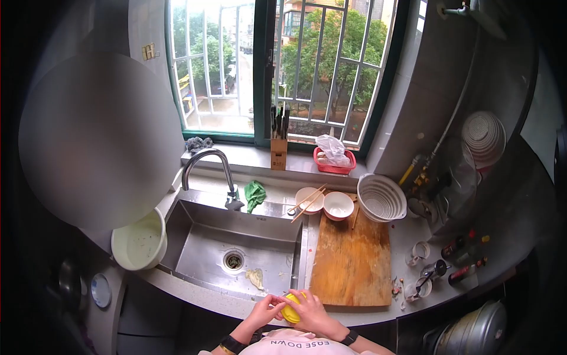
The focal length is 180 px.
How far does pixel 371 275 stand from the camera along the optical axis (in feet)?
1.80

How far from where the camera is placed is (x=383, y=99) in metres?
0.69

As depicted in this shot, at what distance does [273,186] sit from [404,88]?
73.9 centimetres

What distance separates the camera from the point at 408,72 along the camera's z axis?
49.4 cm

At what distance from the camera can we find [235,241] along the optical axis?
0.87 m

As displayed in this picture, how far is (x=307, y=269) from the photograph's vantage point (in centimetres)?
61.1

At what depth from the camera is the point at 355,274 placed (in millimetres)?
557

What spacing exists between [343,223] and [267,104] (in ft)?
2.07

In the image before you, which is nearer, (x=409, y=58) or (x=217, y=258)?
(x=409, y=58)

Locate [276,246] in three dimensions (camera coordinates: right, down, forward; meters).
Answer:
(-0.083, 0.386, 0.879)

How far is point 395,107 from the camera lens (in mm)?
615

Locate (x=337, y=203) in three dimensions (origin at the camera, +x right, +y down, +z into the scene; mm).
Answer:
(184, 132, 716)

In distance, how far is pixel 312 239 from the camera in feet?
2.33

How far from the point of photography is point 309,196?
0.78m

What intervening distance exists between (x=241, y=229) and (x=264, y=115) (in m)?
0.61

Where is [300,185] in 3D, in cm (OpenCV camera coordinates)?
(3.8, 6.6, 88.1)

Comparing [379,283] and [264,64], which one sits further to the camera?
[264,64]

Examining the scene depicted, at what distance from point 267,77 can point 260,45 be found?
153mm

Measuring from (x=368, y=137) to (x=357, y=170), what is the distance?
0.587 feet

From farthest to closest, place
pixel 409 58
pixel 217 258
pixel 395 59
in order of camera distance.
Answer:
pixel 217 258, pixel 395 59, pixel 409 58

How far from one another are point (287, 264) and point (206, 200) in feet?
1.63

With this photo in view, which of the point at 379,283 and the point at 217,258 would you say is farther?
the point at 217,258

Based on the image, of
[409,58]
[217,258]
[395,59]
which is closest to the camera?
[409,58]
